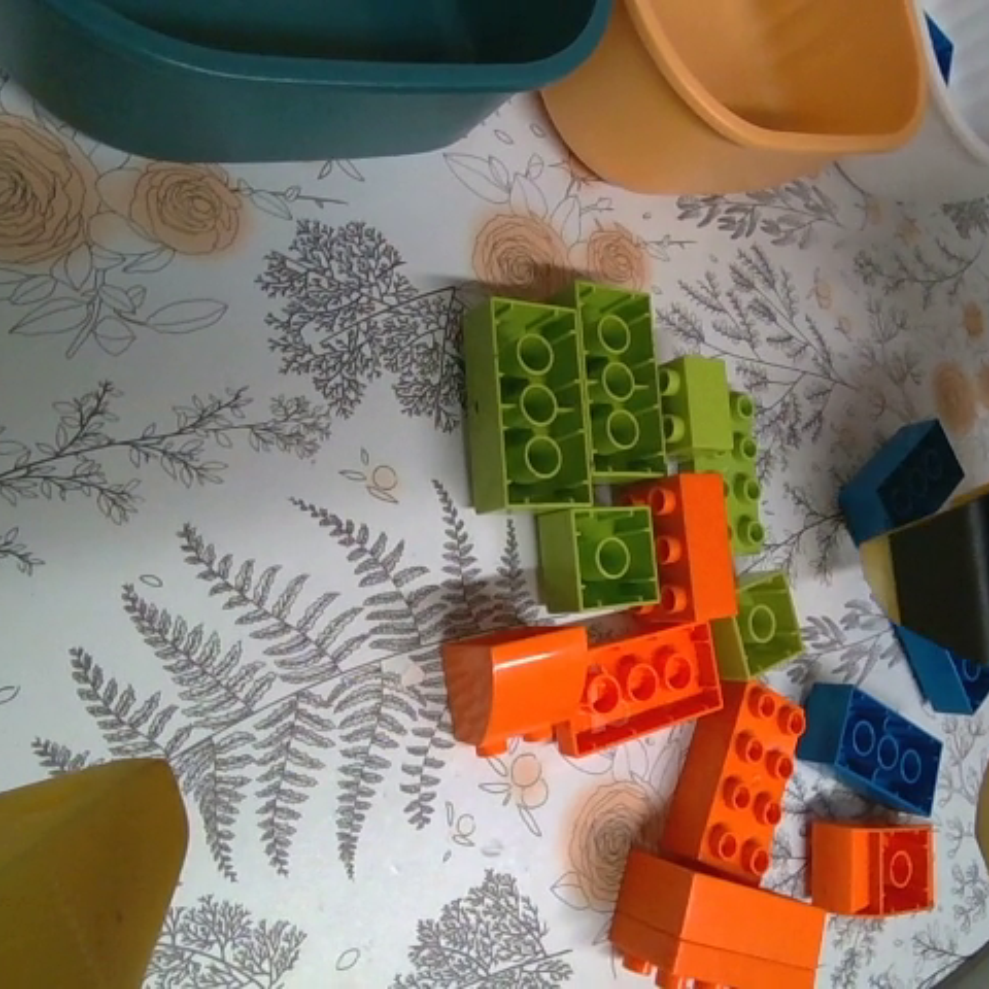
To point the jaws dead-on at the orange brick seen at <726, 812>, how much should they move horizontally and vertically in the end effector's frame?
right by 2.0in / down by 5.5in
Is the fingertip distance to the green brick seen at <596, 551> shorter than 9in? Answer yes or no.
yes
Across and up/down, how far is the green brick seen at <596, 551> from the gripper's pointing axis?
right by 0.3in / down by 2.0in
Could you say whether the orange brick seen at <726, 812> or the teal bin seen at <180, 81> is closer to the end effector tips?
the teal bin
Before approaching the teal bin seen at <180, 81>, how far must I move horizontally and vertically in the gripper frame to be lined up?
left by 3.2in / up by 3.0in
